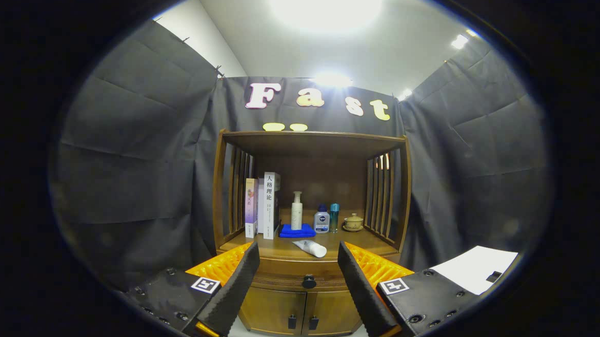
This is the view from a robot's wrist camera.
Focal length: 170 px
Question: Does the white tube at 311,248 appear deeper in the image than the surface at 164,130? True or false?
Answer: False

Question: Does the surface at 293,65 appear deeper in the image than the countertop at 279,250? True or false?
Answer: True

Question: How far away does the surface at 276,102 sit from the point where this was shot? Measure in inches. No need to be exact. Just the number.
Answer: 54

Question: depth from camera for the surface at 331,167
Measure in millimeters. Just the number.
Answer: 773

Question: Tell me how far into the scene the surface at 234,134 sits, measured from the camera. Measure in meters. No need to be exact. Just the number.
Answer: 0.45

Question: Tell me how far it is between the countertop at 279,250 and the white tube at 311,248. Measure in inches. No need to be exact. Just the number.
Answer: 4

